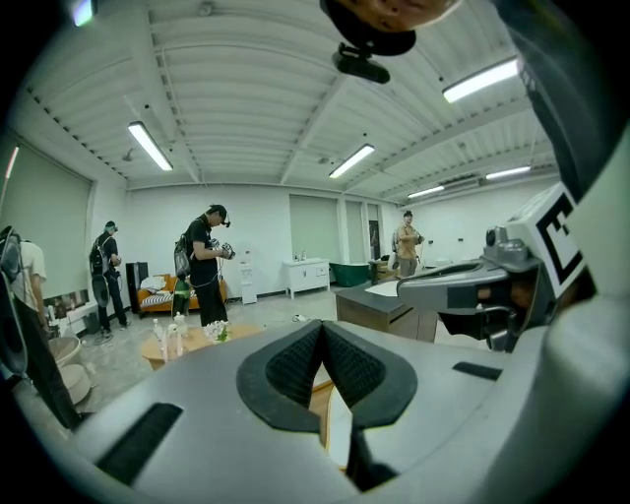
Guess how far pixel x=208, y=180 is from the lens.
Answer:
102.3 inches
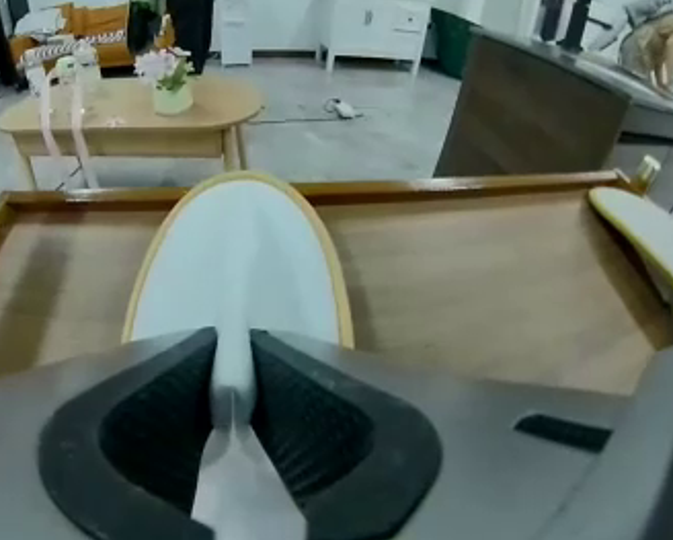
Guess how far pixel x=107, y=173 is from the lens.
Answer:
45.2 inches
